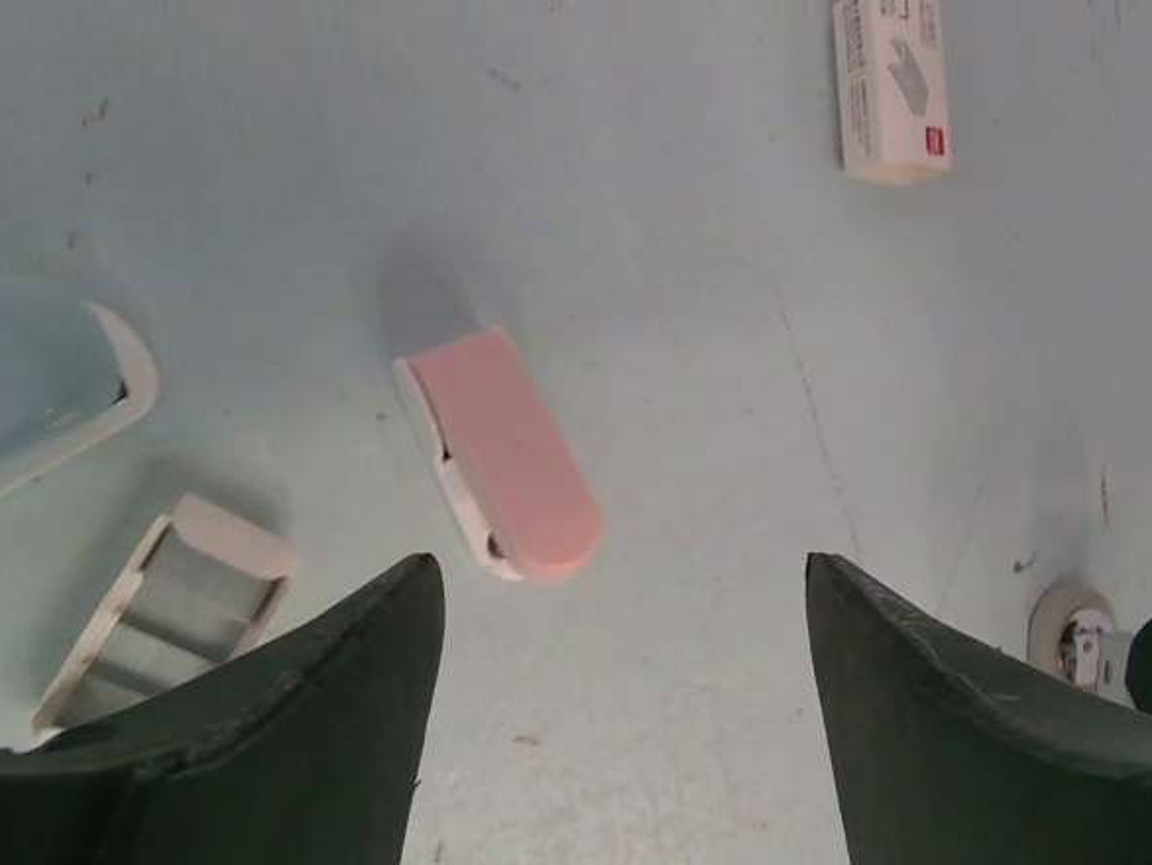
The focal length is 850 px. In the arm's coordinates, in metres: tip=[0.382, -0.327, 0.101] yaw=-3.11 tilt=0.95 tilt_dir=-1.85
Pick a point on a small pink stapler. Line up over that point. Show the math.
Small pink stapler: pixel (490, 441)
Going straight down, the gripper lands at: (554, 556)
Offset right in the picture: about -0.011 m
Offset up in the picture: about 0.025 m
Picture right, in the arm's axes = (cos(yaw), sin(yaw)) = (cos(-3.11), sin(-3.11)) = (-1.000, -0.032)
Picture up, in the arm's axes = (-sin(yaw), cos(yaw)) = (0.032, -1.000)
Move = offset right * picture right + offset up * picture up = -0.011 * (-1.000, -0.032) + 0.025 * (0.032, -1.000) = (0.012, -0.025) m
Goal = tip + move = (0.382, -0.327) + (0.012, -0.025) = (0.394, -0.352) m
Distance to move = sqrt(0.012^2 + (-0.025)^2) = 0.028 m
Lined up to begin with (within 0.02 m)? 0.028 >= 0.02, so no
